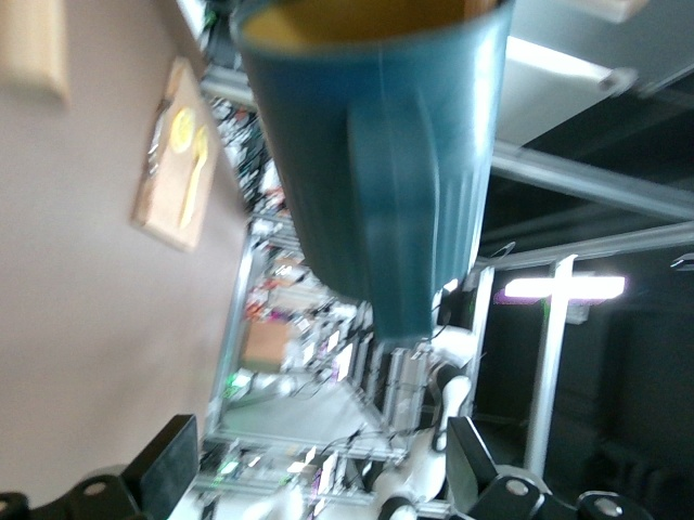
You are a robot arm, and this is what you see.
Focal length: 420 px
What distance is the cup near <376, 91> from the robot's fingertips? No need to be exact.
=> 12 centimeters
